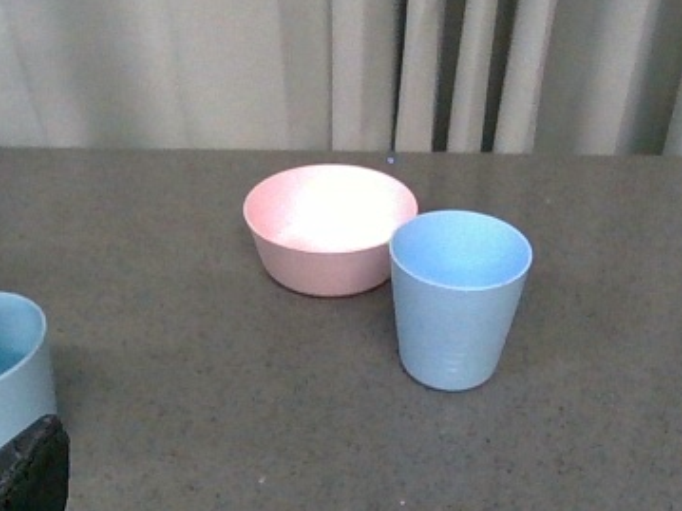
1. How far does the camera sit from the point at (481, 194)? (Unit: cm) Answer in a sentence.
The point at (481, 194) sits about 63.0cm away.
2. Say which is nearer to the lens: the point at (625, 384) or the point at (388, 23). Tell me briefly.
The point at (625, 384), I think.
3. Quick one: depth of the point at (27, 287)? (Unit: cm) Tell me briefly.
About 51.5cm from the camera.
4. the depth at the point at (158, 240)? (Unit: cm) Answer in a sentence.
The camera is 56.8cm from the point at (158, 240).
5. Calculate the distance from the point at (166, 274) to the point at (158, 240). (Unit: cm) Answer in a sentence.
The distance is about 4.7cm.
6. Is the point at (325, 38) nearer to the point the photo was taken from than the point at (166, 274)? Return a boolean.
false
